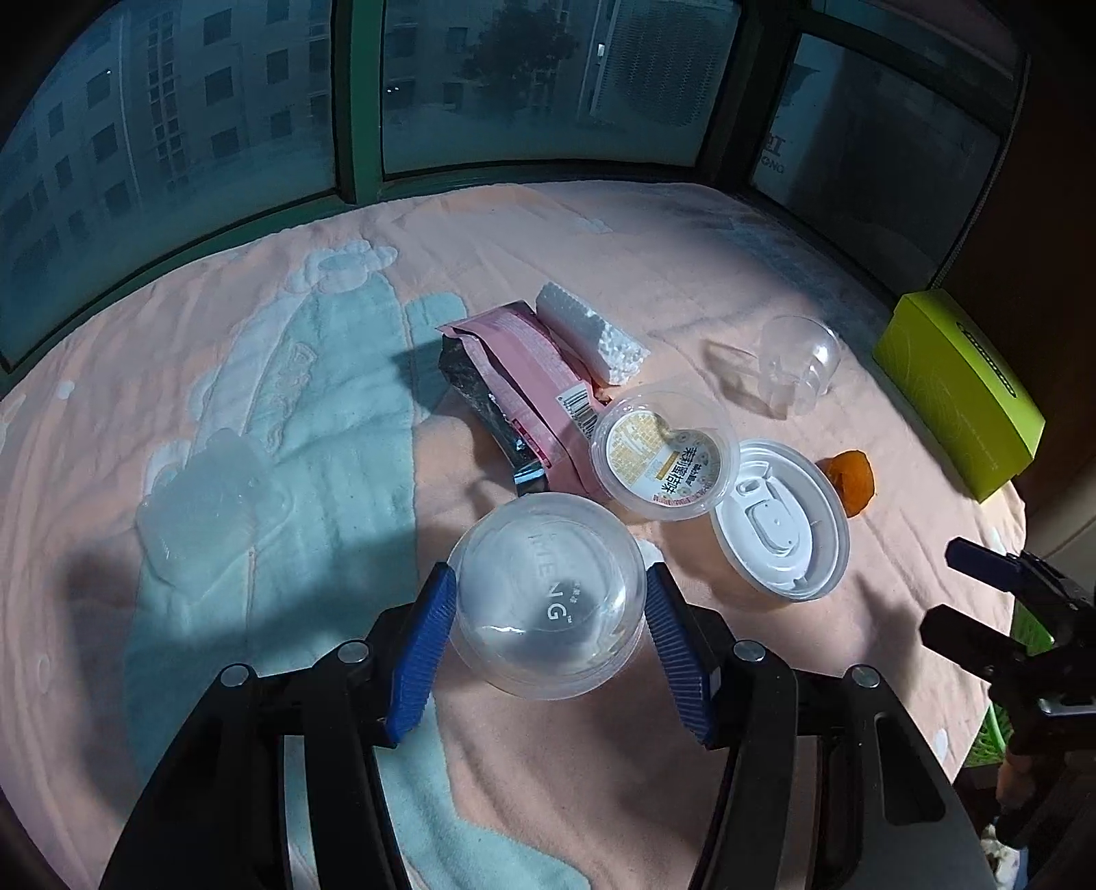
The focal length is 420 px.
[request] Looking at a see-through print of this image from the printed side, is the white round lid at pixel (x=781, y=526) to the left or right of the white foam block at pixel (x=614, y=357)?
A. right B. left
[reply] A
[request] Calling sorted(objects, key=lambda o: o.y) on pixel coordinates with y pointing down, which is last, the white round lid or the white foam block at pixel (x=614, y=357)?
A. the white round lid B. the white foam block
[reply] A
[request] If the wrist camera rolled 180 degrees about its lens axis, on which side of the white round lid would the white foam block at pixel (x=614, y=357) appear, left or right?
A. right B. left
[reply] A
